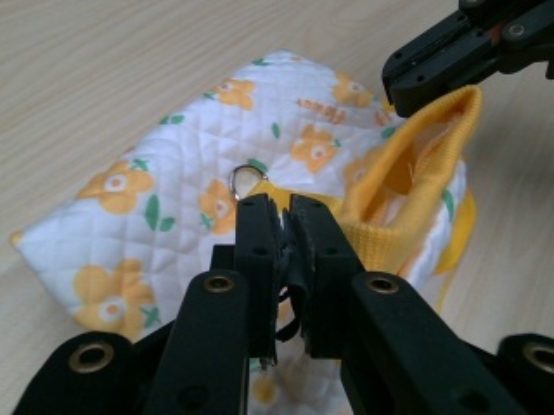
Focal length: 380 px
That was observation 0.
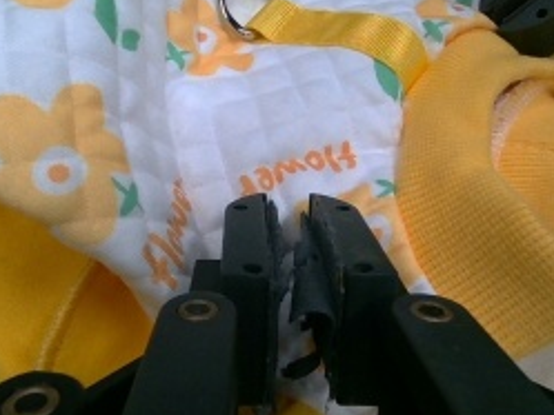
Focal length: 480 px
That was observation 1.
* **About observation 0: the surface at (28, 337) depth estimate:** 0.142 m
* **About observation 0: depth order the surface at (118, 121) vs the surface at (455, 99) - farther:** The surface at (118, 121)
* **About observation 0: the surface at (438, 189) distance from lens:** 0.114 m
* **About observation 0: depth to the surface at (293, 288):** 0.084 m
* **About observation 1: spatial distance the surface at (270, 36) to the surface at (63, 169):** 0.079 m
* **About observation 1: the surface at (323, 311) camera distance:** 0.077 m
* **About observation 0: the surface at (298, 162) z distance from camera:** 0.204 m
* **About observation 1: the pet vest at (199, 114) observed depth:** 0.109 m
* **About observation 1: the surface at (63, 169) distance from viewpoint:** 0.078 m
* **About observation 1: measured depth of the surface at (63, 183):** 0.077 m
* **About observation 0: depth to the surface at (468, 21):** 0.165 m
